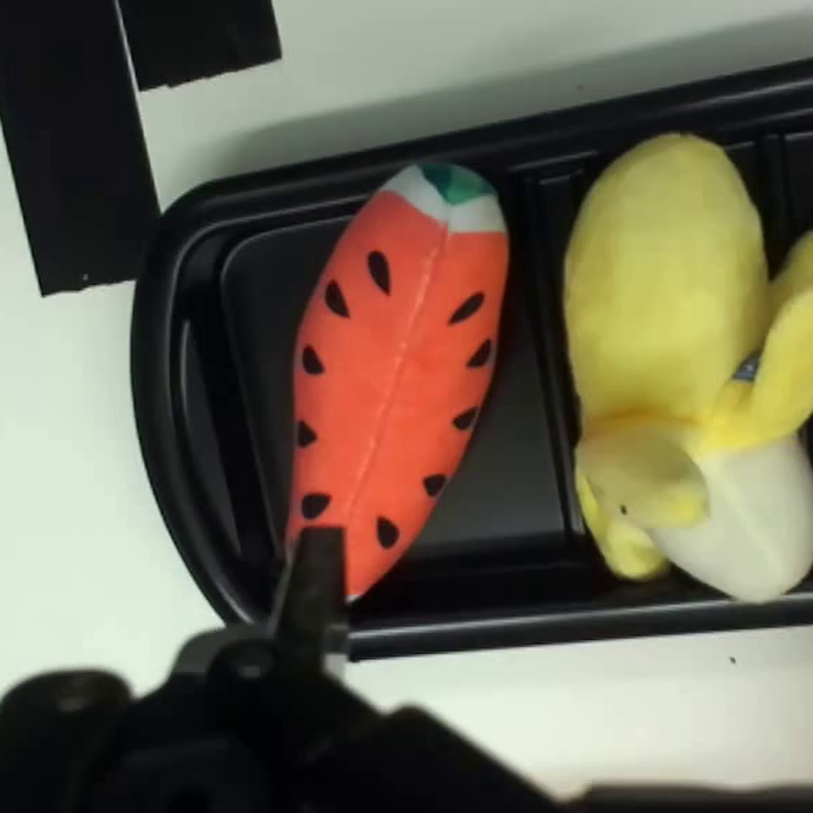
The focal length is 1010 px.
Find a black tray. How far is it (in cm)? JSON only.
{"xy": [503, 484], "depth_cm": 33.0}
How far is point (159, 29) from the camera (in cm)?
32.6
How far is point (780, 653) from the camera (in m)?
0.323
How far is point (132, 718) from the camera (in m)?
0.109
